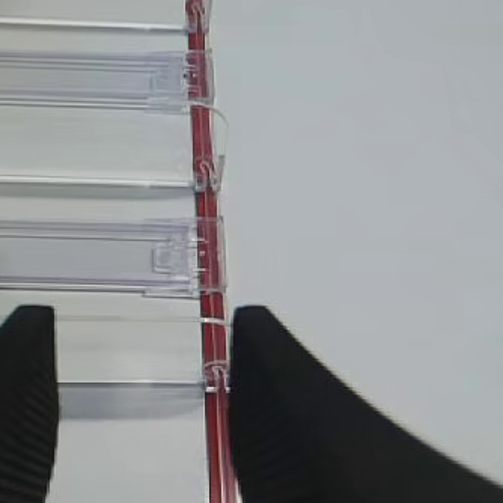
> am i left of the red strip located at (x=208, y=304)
yes
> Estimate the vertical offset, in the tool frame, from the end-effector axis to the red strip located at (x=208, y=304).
down: 0.097 meters
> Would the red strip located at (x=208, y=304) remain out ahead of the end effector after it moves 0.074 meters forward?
yes
